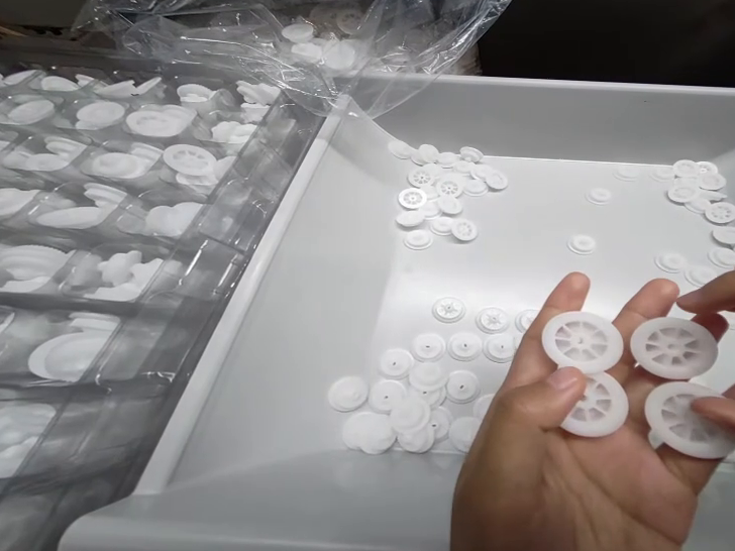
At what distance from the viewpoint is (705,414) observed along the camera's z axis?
80 millimetres

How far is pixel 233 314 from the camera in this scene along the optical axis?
0.223 metres

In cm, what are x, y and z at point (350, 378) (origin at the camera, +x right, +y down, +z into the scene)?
(-0.7, 9.5, 25.4)

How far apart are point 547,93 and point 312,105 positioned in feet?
0.677

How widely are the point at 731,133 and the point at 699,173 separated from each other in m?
0.055

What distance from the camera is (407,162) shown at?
33.8cm

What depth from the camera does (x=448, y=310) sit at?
0.860 feet

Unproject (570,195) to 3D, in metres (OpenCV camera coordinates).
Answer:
(0.205, -0.107, 0.281)

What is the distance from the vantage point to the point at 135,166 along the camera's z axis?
0.256 metres

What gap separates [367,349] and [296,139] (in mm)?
226

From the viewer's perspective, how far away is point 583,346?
0.350 ft

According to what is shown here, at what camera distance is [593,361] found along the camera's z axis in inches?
4.09

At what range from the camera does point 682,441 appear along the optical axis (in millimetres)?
90

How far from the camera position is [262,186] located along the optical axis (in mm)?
256

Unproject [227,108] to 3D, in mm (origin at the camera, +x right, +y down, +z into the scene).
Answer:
(-107, -178, 279)
